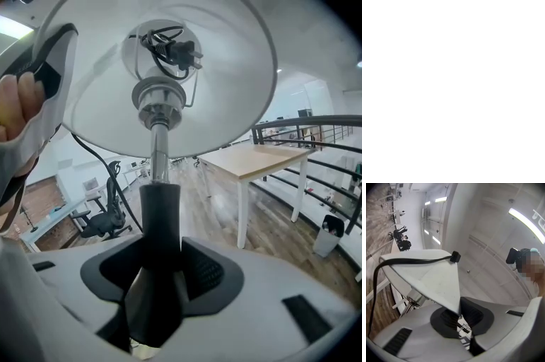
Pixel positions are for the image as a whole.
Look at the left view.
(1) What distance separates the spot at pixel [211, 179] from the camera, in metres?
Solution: 2.578
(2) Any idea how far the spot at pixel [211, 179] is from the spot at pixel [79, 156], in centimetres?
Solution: 335.5
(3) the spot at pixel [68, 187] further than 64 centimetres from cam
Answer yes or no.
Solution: Yes
